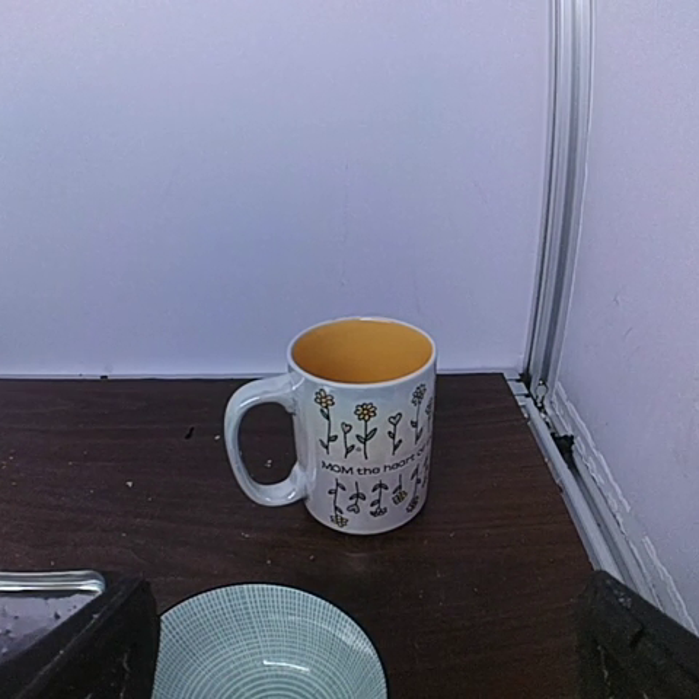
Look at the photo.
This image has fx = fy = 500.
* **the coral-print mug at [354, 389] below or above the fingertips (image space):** Above.
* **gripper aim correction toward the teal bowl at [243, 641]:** Left: 55 mm / down: 121 mm.
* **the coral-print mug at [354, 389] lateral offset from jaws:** Left: 3 mm.
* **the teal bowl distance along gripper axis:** 65 mm.
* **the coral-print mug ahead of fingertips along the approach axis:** 157 mm.
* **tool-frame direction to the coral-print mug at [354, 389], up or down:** Down.
